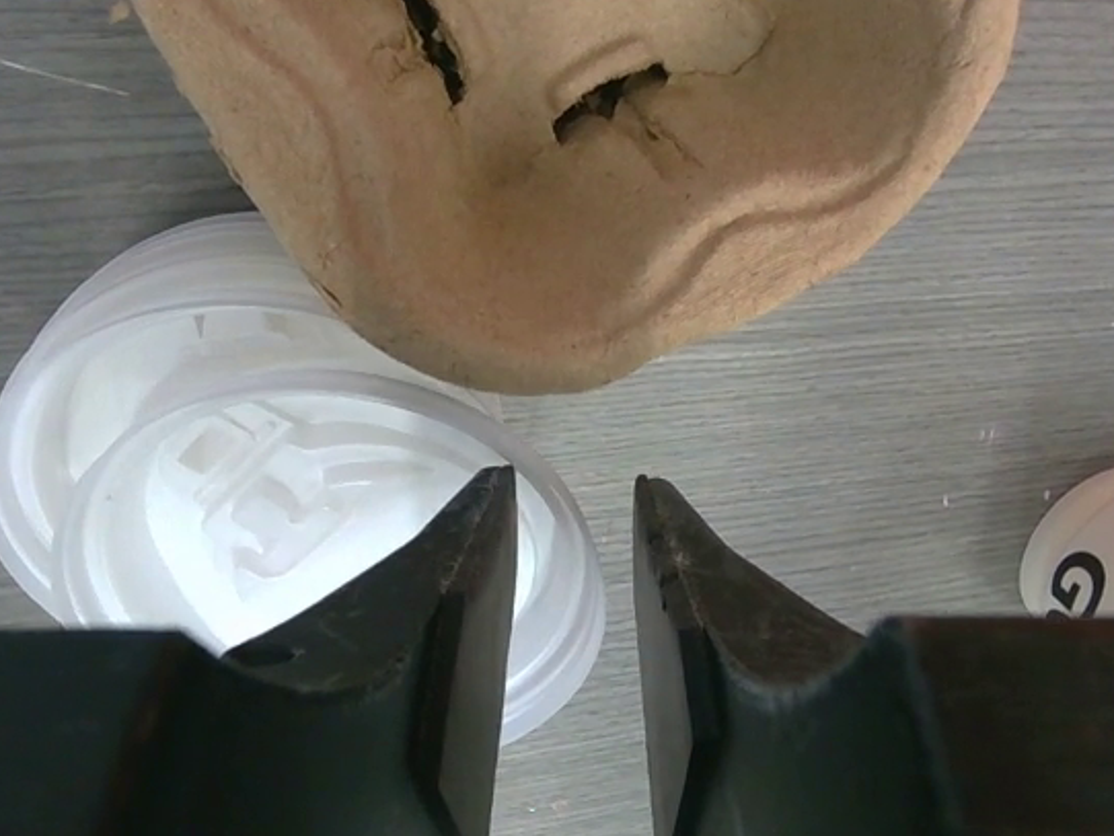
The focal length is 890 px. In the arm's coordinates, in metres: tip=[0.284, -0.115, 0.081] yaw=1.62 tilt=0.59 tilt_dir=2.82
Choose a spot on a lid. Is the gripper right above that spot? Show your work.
Lid: at (286, 471)
Going straight down, the gripper lands at: (507, 370)
Gap right in the image ≈ -0.047 m
Gap up in the image ≈ -0.001 m
Image right, in the arm's axes = (cos(yaw), sin(yaw)) = (cos(1.62), sin(1.62)) = (-0.049, 0.999)
Image up, in the arm's axes = (-sin(yaw), cos(yaw)) = (-0.999, -0.049)
Move = gap right * image right + gap up * image up = -0.047 * (-0.049, 0.999) + (-0.001) * (-0.999, -0.049) = (0.003, -0.047) m
New position = tip + move = (0.284, -0.115) + (0.003, -0.047) = (0.287, -0.162) m
Distance to move = sqrt(0.003^2 + (-0.047)^2) = 0.047 m
Lined up (within 0.02 m)? 0.047 >= 0.02, so no
